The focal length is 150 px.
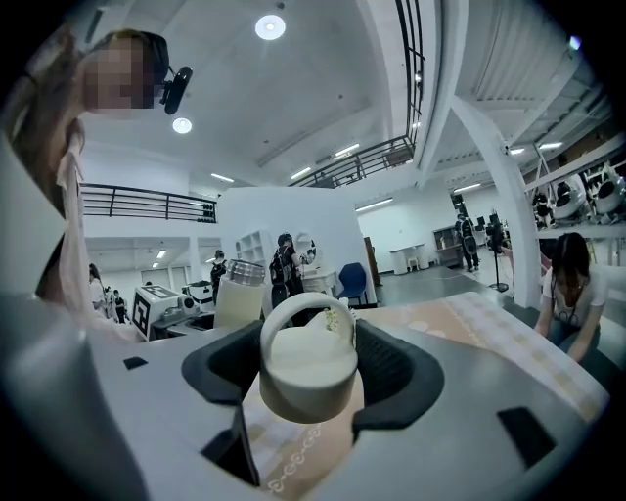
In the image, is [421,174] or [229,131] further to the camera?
[229,131]

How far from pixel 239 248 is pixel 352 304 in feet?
9.498

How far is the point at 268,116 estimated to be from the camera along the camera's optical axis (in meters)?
3.920

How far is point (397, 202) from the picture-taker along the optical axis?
14.371ft

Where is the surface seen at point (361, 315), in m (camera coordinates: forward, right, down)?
(0.566, 0.213, 0.283)

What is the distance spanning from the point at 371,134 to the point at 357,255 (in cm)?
641.7

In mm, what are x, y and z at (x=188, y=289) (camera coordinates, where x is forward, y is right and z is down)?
(2745, -2782, 947)

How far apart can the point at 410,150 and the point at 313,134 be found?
12.409ft

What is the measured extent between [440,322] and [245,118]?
6104mm

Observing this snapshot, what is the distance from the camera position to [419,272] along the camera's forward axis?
12.079 ft

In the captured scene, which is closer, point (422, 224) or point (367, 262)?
point (367, 262)

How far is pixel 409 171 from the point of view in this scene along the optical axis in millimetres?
3258

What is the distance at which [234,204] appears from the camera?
12.402 ft

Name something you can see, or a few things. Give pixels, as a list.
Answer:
- lid (307,363)

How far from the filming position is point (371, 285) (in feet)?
7.694

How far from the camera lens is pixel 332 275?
242.6cm

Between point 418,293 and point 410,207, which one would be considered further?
point 410,207

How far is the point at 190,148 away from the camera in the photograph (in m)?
3.638
